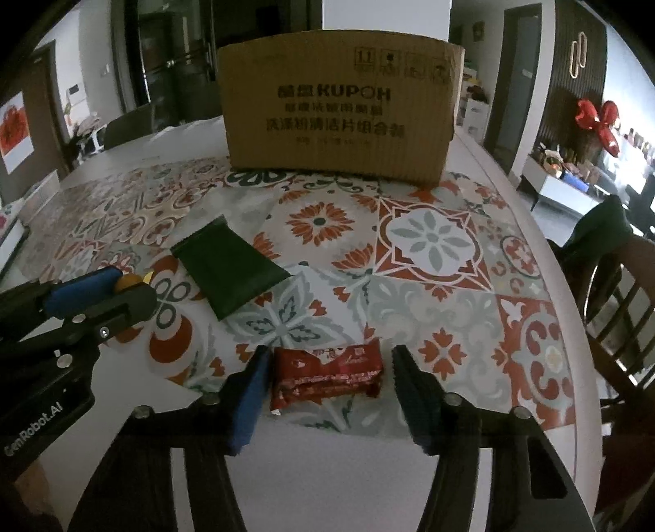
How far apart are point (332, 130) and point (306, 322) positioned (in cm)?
17.7

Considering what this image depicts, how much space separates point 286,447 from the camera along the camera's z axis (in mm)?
97

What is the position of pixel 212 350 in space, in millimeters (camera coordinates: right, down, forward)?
(-67, 39, 128)

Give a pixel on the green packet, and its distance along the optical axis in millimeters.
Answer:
(229, 266), 154 millimeters

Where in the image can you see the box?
[340,107]

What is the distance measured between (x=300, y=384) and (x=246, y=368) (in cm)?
2.4

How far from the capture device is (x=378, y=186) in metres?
0.236

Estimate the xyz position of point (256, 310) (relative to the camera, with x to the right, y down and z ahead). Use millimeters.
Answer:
(-45, 17, 145)

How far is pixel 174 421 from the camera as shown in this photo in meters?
0.061

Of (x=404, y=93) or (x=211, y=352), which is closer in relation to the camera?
(x=211, y=352)

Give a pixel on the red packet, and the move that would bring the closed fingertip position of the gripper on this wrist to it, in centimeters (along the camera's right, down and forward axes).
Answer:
(328, 375), offset (-0.3, 0.3, -2.6)

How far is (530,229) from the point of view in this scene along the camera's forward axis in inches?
7.87

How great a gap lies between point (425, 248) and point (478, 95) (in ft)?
11.875

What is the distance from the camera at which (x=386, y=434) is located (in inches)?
3.97

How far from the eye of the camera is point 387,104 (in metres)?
0.175

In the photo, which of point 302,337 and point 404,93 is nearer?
point 302,337

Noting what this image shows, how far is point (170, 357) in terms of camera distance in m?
0.123

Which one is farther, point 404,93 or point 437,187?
point 437,187

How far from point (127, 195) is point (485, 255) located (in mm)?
448

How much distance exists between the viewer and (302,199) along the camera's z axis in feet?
0.721
